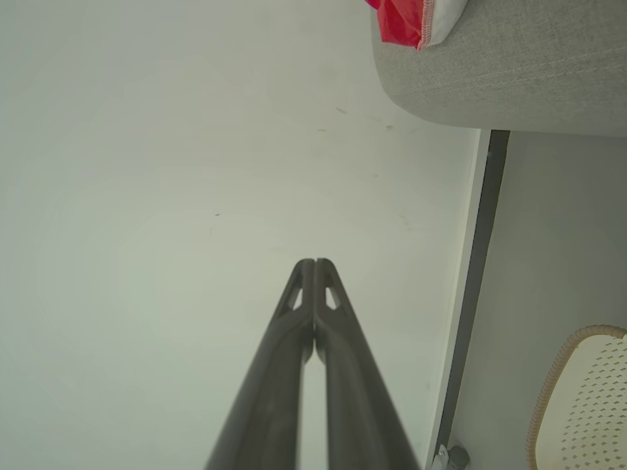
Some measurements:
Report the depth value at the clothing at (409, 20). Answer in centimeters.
roughly 22.8 centimeters
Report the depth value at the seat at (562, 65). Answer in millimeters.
roughly 161 millimeters
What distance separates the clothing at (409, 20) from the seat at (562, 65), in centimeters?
roughly 11.1 centimeters
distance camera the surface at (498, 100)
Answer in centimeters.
roughly 23.8 centimeters
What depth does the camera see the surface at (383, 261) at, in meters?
roughly 0.694 meters
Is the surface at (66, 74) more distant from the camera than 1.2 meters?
nope
